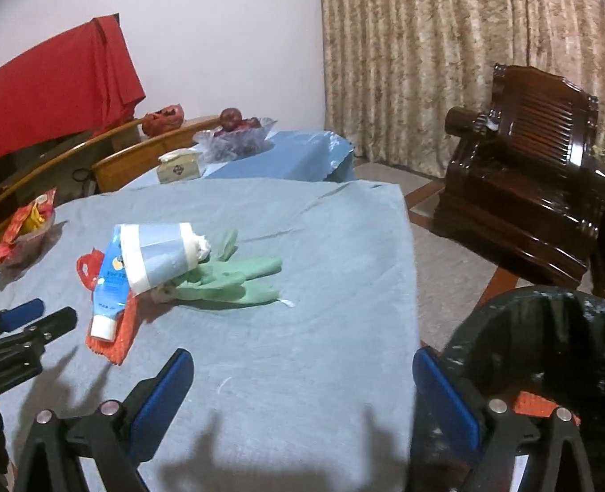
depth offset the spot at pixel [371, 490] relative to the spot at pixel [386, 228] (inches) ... -9.2
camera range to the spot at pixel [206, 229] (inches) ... 16.1
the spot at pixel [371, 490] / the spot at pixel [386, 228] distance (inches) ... 11.6
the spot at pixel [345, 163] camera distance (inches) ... 39.6
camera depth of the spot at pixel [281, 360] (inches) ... 8.2
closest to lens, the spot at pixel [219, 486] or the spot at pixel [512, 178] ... spot at pixel [219, 486]
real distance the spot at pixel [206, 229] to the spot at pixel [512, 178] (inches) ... 52.0
